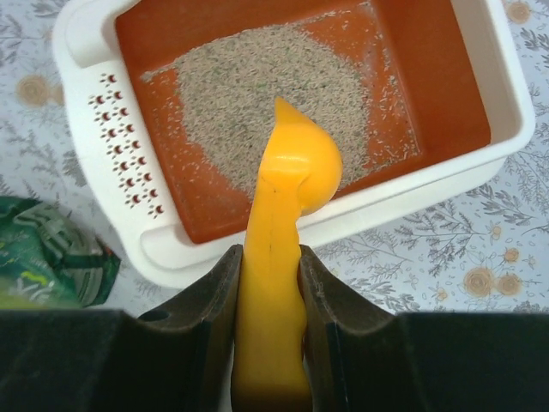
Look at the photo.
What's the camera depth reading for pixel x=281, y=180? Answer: 6.5 inches
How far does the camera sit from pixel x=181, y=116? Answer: 16.0 inches
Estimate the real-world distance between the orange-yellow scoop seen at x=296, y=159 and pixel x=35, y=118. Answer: 15.6 inches
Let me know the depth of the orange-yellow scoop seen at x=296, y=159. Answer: 6.8 inches
